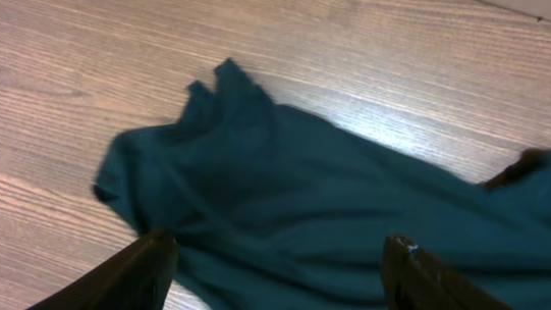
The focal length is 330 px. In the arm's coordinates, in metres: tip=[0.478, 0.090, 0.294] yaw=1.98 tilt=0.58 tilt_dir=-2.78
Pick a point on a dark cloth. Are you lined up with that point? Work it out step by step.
Dark cloth: at (279, 196)
Going straight down, the gripper lands at: (269, 186)
Offset right in the image ≈ 0.013 m
Offset up in the image ≈ -0.011 m
Image right, in the arm's axes = (cos(yaw), sin(yaw)) = (cos(1.98), sin(1.98)) = (-0.398, 0.917)
Image up, in the arm's axes = (-sin(yaw), cos(yaw)) = (-0.917, -0.398)
Move = offset right × image right + offset up × image up = 0.013 × (-0.398, 0.917) + (-0.011) × (-0.917, -0.398) = (0.005, 0.016) m
Goal = tip + move = (0.478, 0.090) + (0.005, 0.016) = (0.483, 0.106) m
Distance to move = √(0.005² + 0.016²) = 0.017 m
Lined up (within 0.02 m)? 0.017 < 0.02, so yes
